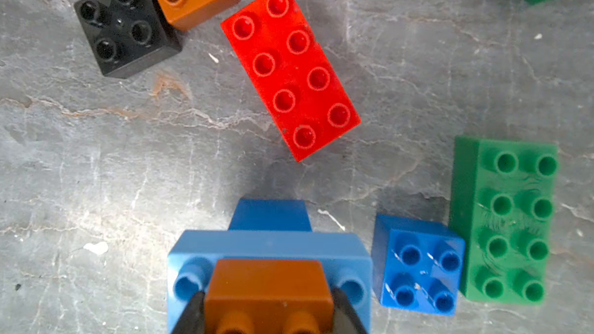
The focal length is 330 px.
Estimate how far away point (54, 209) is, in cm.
16.3
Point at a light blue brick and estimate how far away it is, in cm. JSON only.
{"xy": [265, 245], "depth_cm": 10.8}
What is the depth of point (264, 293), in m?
0.083
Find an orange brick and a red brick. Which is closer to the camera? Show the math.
Orange brick: pixel (265, 333), depth ≈ 8.0 cm
Red brick: pixel (289, 70), depth ≈ 13.6 cm
Compare the depths: 8.0 < 13.6
Closer to the camera: orange brick
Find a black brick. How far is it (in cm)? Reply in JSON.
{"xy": [124, 24], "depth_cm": 13.8}
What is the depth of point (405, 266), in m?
0.137
